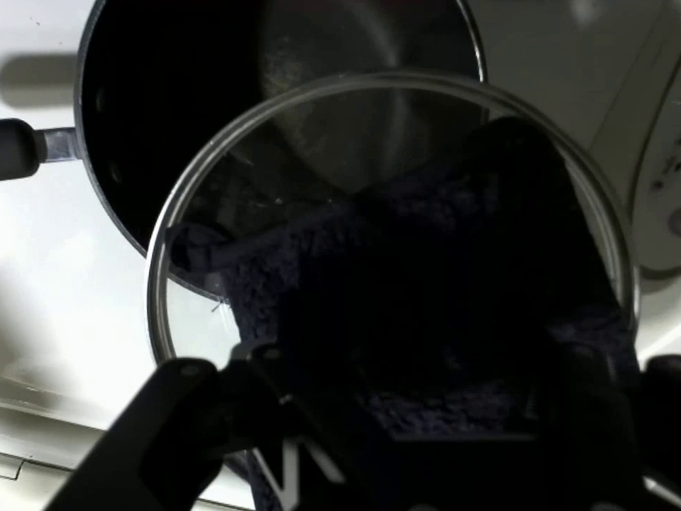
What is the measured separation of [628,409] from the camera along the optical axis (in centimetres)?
10.0

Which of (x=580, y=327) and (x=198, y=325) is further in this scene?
(x=198, y=325)

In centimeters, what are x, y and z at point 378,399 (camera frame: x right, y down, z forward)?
(1.0, 4.1, 14.9)

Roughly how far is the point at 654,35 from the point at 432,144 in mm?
253

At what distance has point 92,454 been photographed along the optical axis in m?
0.09

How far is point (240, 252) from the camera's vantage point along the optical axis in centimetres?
16.4

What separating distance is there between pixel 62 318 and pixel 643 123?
0.43m

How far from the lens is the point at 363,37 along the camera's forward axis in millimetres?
337

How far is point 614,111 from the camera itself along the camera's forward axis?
1.230 ft

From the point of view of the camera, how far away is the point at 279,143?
207 millimetres

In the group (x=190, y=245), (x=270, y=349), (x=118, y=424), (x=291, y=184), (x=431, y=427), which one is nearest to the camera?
(x=118, y=424)

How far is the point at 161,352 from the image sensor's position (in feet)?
0.70

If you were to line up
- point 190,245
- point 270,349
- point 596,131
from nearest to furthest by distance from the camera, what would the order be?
point 270,349 < point 190,245 < point 596,131

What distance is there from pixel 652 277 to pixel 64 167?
39.1cm

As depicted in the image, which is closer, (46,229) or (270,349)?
(270,349)

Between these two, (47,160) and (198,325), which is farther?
(198,325)

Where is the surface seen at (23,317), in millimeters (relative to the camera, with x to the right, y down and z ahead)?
(-231, 45, 363)

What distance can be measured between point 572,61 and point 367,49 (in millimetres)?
141

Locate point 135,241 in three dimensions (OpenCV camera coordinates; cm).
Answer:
(-10.0, -0.7, 24.8)

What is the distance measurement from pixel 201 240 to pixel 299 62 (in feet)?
0.64

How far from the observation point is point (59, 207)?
0.34 meters

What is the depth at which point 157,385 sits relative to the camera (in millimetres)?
106

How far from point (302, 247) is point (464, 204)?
5.0 cm
